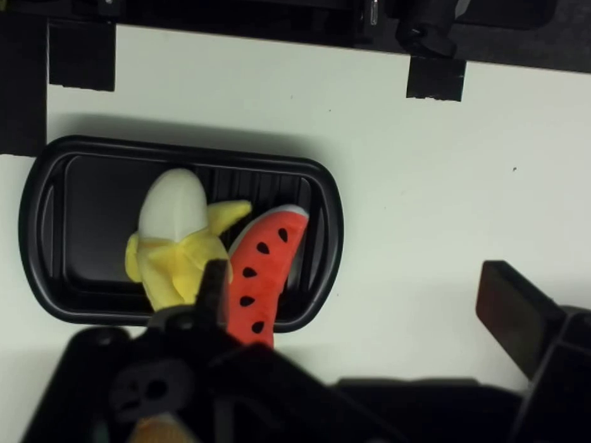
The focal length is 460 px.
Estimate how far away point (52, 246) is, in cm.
37.9
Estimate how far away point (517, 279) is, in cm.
13.8
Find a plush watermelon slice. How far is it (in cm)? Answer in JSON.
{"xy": [267, 242], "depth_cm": 36.3}
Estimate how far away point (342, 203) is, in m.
0.41
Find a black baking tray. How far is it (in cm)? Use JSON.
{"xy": [92, 173], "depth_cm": 37.6}
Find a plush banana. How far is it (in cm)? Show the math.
Pixel: (174, 242)
Endpoints: (151, 304), (203, 191)
Span in the image = sqrt((203 - 151)**2 + (304 - 191)**2) = 124 px
Physical span ~ 9.4 cm
Distance = focal length * physical span / span in the image = 460 * 9.4 / 124 = 34.9 cm
